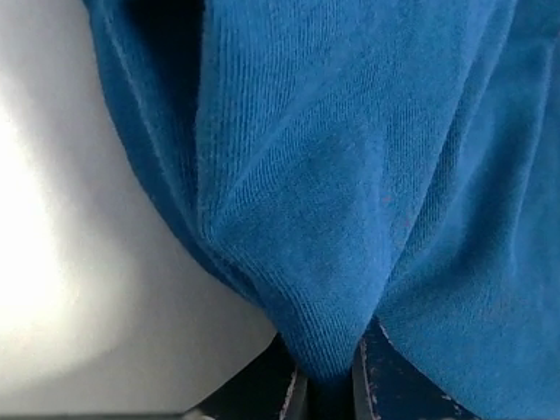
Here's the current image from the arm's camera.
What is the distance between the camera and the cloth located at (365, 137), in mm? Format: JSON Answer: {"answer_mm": 109}
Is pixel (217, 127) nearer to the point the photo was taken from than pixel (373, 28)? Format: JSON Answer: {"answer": true}
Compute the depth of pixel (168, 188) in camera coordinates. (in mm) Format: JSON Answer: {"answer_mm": 113}
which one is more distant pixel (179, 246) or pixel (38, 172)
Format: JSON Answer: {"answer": "pixel (179, 246)"}
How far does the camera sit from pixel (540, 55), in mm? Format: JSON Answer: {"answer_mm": 188}
